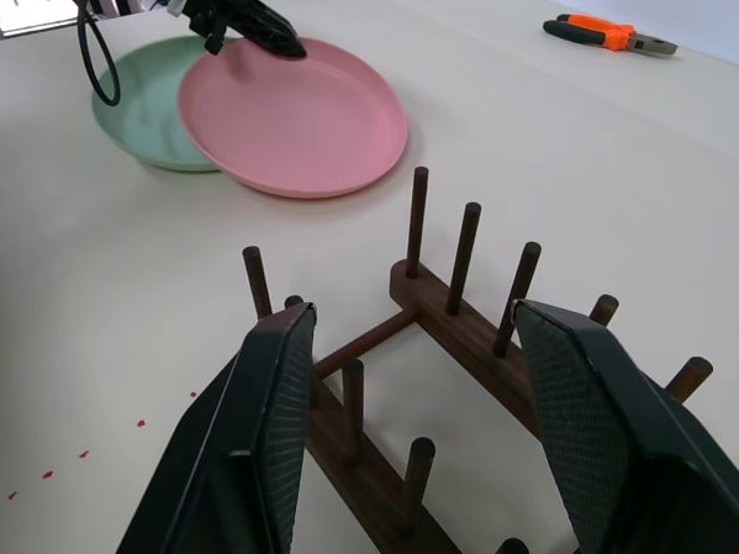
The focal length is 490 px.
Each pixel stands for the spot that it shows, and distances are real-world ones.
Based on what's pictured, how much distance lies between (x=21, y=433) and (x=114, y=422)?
4.5 cm

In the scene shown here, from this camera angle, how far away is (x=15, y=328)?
28.4 cm

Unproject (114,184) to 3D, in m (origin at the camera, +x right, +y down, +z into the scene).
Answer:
(-0.199, -0.072, 0.375)

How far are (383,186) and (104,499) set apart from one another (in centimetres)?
26.9

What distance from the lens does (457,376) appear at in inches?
10.71

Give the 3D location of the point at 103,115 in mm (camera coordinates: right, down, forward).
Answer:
(-226, -137, 408)

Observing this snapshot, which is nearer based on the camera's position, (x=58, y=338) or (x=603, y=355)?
(x=603, y=355)

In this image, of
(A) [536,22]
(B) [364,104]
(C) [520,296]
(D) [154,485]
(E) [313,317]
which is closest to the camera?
(D) [154,485]

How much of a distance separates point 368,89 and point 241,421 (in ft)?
1.402

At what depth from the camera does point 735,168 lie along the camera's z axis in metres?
0.397

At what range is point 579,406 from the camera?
75mm

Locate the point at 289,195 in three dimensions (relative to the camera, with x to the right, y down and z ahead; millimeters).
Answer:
(-59, -59, 357)

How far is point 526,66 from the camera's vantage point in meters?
0.524

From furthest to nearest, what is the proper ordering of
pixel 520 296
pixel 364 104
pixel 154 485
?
1. pixel 364 104
2. pixel 520 296
3. pixel 154 485

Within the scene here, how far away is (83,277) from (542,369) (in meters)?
0.311

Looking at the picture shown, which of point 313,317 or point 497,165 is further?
point 497,165

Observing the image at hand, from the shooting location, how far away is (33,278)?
12.21 inches

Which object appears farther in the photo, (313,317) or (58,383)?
(58,383)

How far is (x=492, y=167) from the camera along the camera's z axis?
0.399 meters

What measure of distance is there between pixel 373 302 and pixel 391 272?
22 millimetres

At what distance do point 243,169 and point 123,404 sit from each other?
0.193 m

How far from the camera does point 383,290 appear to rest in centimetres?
31.2

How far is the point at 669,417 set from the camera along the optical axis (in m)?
0.065
